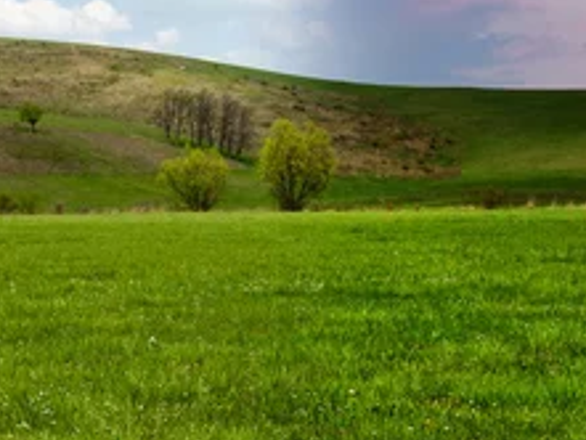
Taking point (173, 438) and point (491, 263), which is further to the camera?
point (491, 263)

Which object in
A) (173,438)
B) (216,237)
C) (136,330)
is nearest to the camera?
(173,438)

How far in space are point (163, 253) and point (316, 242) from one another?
21.2 ft

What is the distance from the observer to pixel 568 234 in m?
38.2

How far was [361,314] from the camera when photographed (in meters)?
19.5

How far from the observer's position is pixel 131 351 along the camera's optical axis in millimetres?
16184

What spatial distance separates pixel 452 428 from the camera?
37.3 feet

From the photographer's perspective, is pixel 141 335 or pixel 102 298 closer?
pixel 141 335

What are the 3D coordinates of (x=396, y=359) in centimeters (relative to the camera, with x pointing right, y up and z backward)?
(158, -211, -1536)

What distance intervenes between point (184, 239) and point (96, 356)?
86.1 feet

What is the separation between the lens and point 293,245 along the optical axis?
37569 millimetres

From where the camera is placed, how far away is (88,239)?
138 feet

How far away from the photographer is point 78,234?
4557cm

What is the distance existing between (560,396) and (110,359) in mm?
6844

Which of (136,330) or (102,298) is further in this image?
(102,298)

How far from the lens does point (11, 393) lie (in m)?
13.3

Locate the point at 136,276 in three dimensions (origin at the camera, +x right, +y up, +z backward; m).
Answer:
(-4.22, -1.51, -27.01)

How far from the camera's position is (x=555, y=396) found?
1264 centimetres

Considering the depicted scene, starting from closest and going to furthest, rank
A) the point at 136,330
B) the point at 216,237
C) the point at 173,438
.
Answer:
the point at 173,438, the point at 136,330, the point at 216,237

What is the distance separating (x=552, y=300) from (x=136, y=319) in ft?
28.0

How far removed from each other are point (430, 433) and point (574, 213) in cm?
4277

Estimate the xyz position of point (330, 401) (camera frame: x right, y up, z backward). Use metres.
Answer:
(0.47, -2.29, -12.81)

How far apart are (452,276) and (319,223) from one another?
2633 cm
